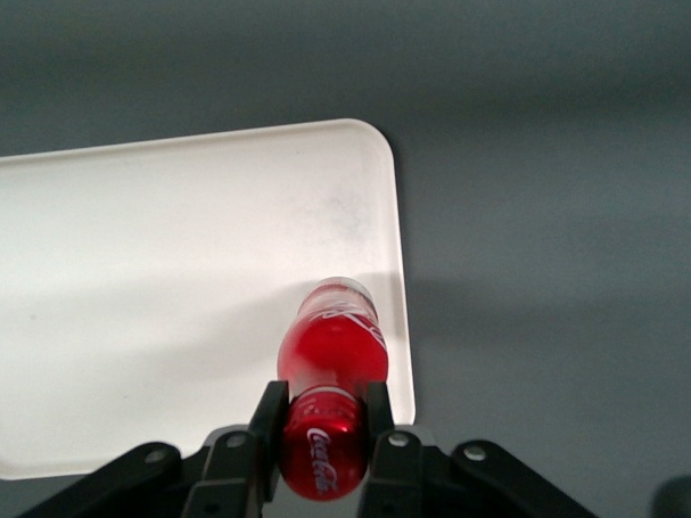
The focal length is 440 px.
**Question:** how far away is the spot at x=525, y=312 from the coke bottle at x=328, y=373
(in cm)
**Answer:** Looks like 24.1 centimetres.

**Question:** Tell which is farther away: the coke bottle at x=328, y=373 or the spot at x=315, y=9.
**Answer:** The spot at x=315, y=9 is further away.

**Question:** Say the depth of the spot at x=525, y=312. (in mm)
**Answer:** Looks like 352 millimetres.

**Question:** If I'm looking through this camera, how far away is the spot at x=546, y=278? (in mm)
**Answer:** It's roughly 347 millimetres from the lens.

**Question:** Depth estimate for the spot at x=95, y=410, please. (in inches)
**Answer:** 14.6 inches or so.

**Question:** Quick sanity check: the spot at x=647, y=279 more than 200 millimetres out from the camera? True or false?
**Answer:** True.

